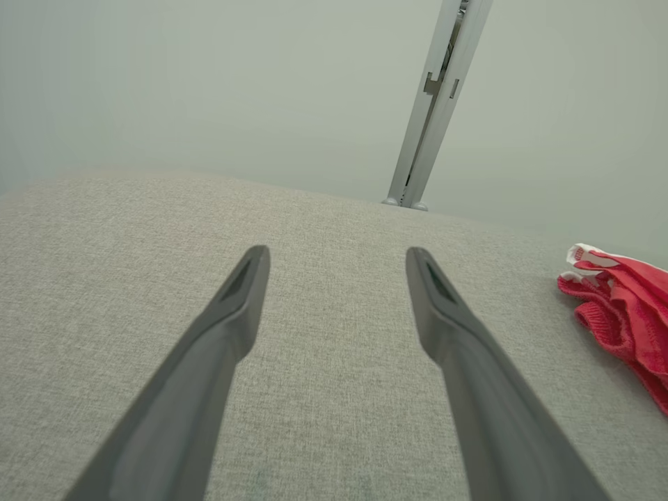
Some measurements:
### How far does the spot at x=346, y=404 lie from the point of view of this shot in cm? Leave out the unit.
19.4

### Estimate the camera's range to the spot at x=390, y=295. Give it in cm. Leave out the unit.
27.3

### Which one is deeper in the image, the spot at x=126, y=309 or the spot at x=221, y=210?
spot at x=221, y=210

### Checking: how far is the spot at x=592, y=18 from the spot at x=390, y=295 in cm? Leave out the unit.
65.4

### Checking: how far is the spot at x=401, y=103 from my camera right now in cm? Leave out the unit.
64.5

### What is the depth value of the spot at x=592, y=18 in cm? Leave out the unit.
55.9

### From where this photo was taken, how far away is the spot at x=115, y=83 in cm? Leave out the unit.
62.2

